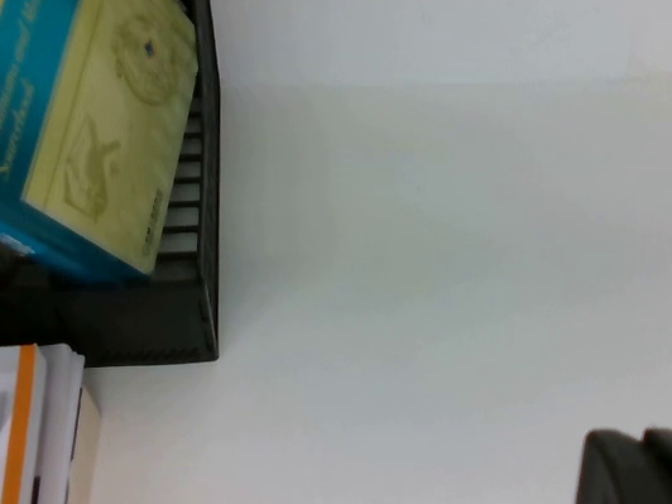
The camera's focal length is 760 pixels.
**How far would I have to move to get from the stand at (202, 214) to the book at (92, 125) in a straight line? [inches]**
3

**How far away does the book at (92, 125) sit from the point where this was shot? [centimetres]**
41

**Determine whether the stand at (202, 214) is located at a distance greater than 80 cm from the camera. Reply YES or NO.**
NO.

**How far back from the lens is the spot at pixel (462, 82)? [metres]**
0.65

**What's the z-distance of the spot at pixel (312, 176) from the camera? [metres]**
0.59

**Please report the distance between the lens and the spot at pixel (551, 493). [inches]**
18

